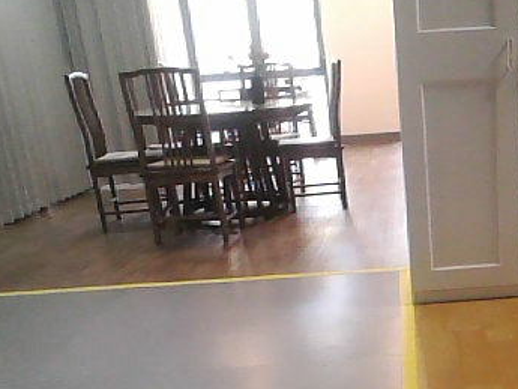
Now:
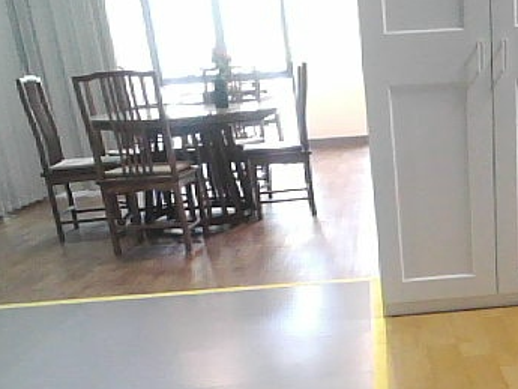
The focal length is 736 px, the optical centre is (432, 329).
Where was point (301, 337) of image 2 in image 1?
[332, 322]
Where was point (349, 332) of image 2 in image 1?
[379, 318]
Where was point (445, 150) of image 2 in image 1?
[473, 145]
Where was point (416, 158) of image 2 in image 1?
[446, 152]
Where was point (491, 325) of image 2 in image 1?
[516, 313]
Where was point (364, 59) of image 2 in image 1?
[397, 57]
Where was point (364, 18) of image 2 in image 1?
[398, 18]
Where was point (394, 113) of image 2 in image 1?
[425, 108]
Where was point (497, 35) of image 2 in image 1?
out of view
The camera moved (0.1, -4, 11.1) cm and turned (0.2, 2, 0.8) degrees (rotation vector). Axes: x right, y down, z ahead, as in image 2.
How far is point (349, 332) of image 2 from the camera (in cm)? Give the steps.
In image 1: (379, 318)
Lens distortion: small
With the camera's turn undone = (379, 318) rotated by (-0.2, -2, -0.8) degrees = (353, 321)
Shift in y = 321 − 332 = -11 px
Pixels from centre = 321 − 329 = -8 px
Depth = (focal length × move down − pixels from centre × move ahead) ÷ shift = (736 × (-4) − (-8) × 11.1) ÷ (-11) = (-2944 − (-88.8)) ÷ (-11) = -2855.2 ÷ (-11) = 259.6 cm
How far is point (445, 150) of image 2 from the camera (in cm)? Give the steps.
In image 1: (473, 145)
Lens distortion: small
With the camera's turn undone = (473, 145) rotated by (-0.2, -2, -0.8) degrees = (445, 148)
Shift in y = 148 − 150 = -2 px, too small to triangulate
Estimated depth ≈ 251.0 cm
